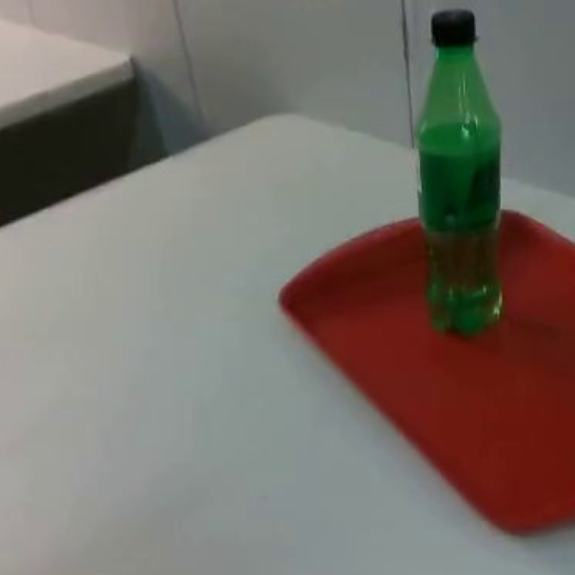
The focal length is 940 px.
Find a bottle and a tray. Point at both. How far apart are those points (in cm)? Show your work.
Bottle: at (459, 132), depth: about 65.0 cm
Tray: at (501, 409), depth: about 67.3 cm
Offset across the image: about 19.3 cm
Depth offset = 67.3 - 65.0 = 2.3 cm
Straight-line distance = sqrt(offset across the image^2 + depth offset^2) = sqrt(19.3^2 + 2.3^2) = 19.4 cm
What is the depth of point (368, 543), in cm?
58.3
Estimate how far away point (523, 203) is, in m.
0.936
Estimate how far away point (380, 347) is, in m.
0.746
